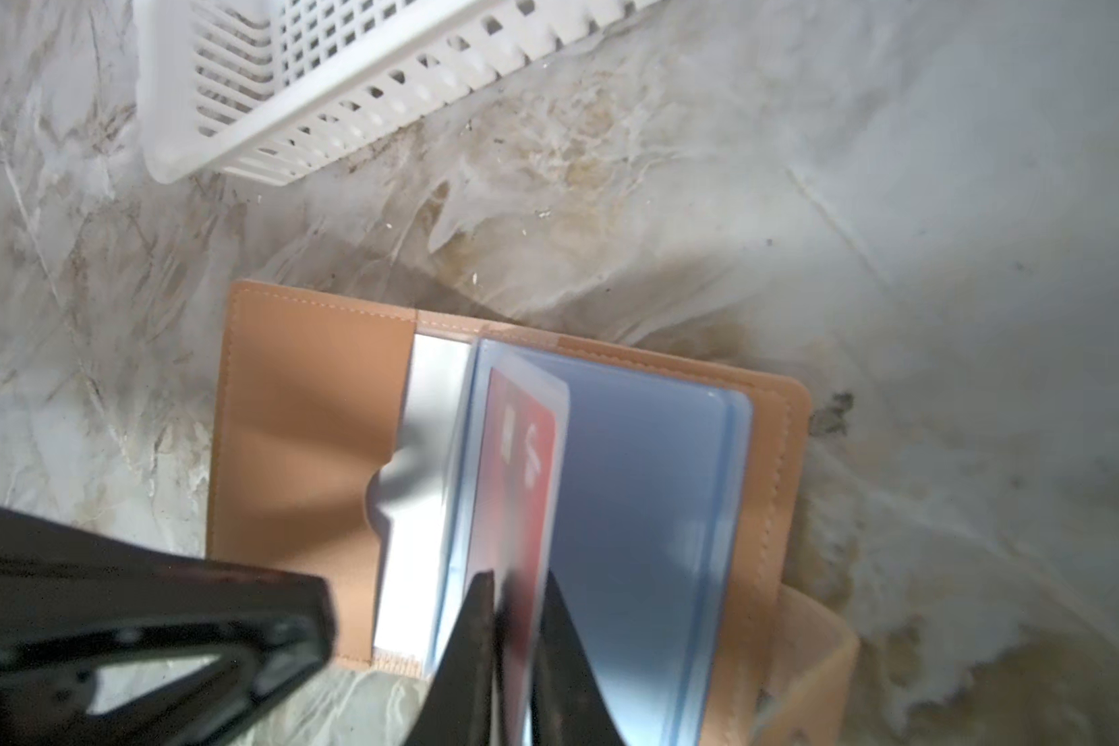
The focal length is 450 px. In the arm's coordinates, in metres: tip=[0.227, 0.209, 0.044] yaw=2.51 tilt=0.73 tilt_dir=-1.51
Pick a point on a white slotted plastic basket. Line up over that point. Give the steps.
White slotted plastic basket: pixel (308, 42)
Spot straight below the gripper: (571, 551)
Gap right in the picture: about -0.103 m
Gap up in the picture: about 0.164 m
Picture right, in the arm's axes = (cos(yaw), sin(yaw)) = (cos(2.51), sin(2.51)) = (-0.807, 0.590)
Picture up, in the arm's axes = (-sin(yaw), cos(yaw)) = (-0.590, -0.807)
Move = gap right * picture right + gap up * picture up = -0.103 * (-0.807, 0.590) + 0.164 * (-0.590, -0.807) = (-0.014, -0.193) m
Goal = tip + move = (0.227, 0.209) + (-0.014, -0.193) = (0.213, 0.016) m
Distance to move = sqrt((-0.014)^2 + (-0.193)^2) = 0.194 m
Lined up to begin with (within 0.02 m)? 0.194 >= 0.02, so no
